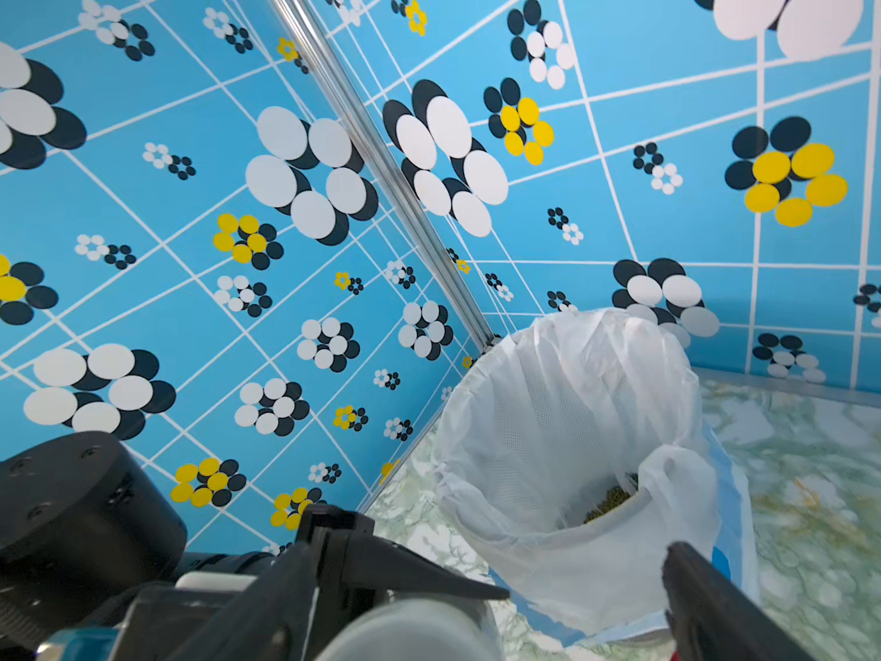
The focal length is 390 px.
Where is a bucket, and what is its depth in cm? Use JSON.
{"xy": [563, 375], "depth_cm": 44.8}
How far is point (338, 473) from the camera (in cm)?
79.1
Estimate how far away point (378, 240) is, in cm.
79.7
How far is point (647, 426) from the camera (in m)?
0.44
